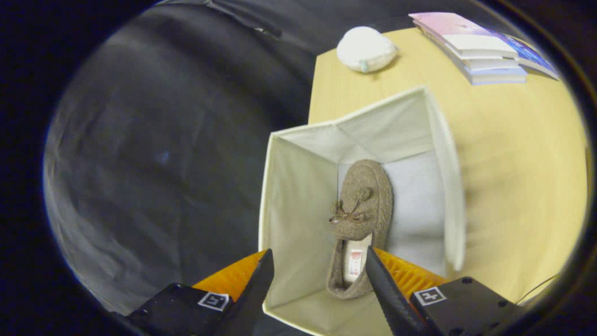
Estimate the distance from the camera to pixel (308, 81). (in centimeters) Digits only.
70.2

Where along the depth axis is pixel (284, 272), counting from the camera? (in centimeters) Digits only.
20.0

What's the camera depth reading for pixel (264, 224)? (in centimeters) Digits only.
19.4

Tell me the distance from the viewpoint to pixel (203, 292). (in centimeters) Digits only.
6.4

what depth is pixel (319, 318) at
(in centimeters) Digits only.
14.5

Does pixel (189, 291) or pixel (277, 168) sit farther from the camera?
pixel (277, 168)

